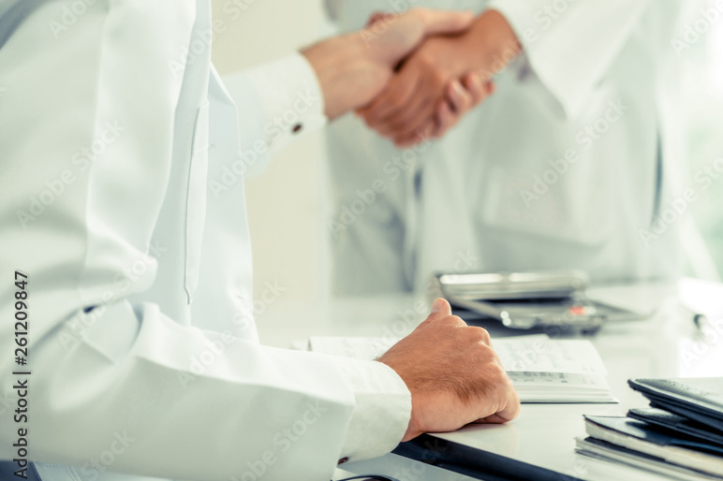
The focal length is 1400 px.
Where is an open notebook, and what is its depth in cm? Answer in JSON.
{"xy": [519, 360], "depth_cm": 127.3}
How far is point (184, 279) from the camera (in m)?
1.088
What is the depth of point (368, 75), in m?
1.847
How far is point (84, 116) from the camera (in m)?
0.961
